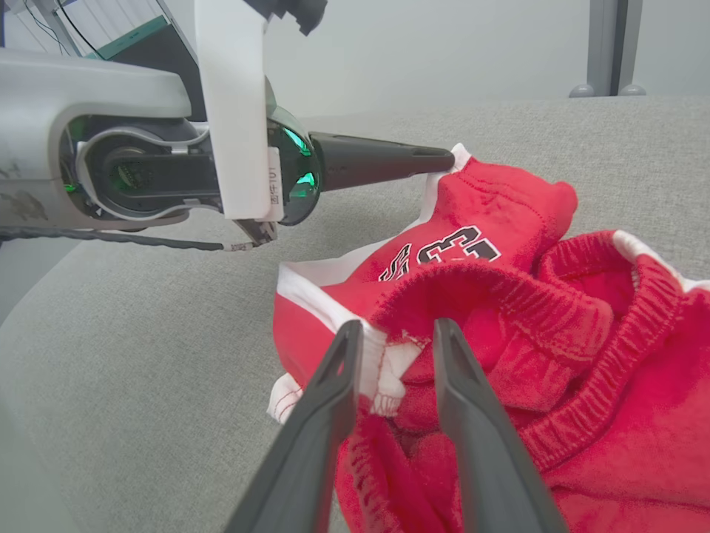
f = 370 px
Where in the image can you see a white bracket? (231,111)
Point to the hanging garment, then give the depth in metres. This photo doesn't show any hanging garment.
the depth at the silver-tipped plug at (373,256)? I can't answer that: there isn't a silver-tipped plug in the photo.
